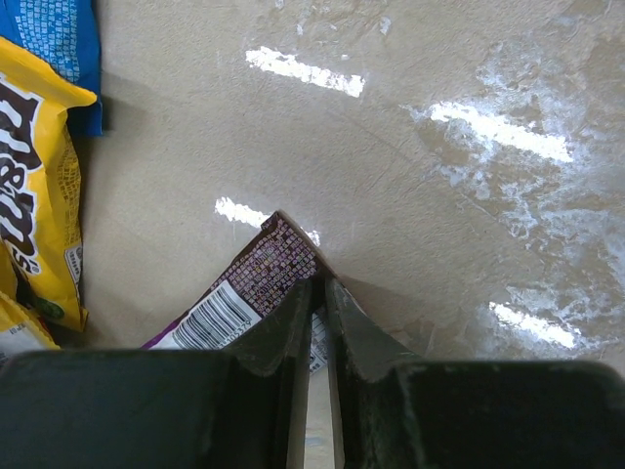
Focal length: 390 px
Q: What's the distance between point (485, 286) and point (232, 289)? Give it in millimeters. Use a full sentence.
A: Measured in 3D, the distance from point (485, 286) to point (232, 289) is 100 mm.
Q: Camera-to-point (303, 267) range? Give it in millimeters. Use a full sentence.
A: From the lens, point (303, 267) is about 154 mm away.
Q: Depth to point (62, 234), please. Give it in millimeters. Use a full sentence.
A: The range from the camera to point (62, 234) is 167 mm.
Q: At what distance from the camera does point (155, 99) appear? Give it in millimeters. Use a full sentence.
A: The range from the camera to point (155, 99) is 157 mm.
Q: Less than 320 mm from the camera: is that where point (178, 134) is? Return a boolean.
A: True
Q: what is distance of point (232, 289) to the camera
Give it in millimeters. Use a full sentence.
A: In this image, the depth of point (232, 289) is roughly 162 mm.
